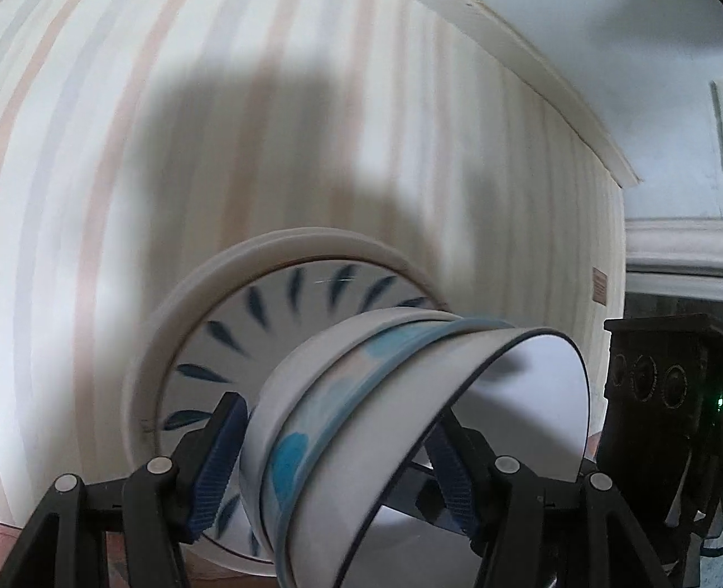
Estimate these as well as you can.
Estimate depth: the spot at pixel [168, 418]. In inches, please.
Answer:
Its depth is about 5.0 inches.
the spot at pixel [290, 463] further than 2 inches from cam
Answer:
yes
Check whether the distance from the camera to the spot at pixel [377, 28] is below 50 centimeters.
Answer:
yes
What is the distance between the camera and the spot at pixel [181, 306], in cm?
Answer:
Maybe 12.4 centimeters.
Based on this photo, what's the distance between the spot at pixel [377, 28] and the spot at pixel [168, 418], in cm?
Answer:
Somewhere around 30.8 centimeters.
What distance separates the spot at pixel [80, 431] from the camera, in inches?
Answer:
Roughly 5.2 inches from the viewpoint.
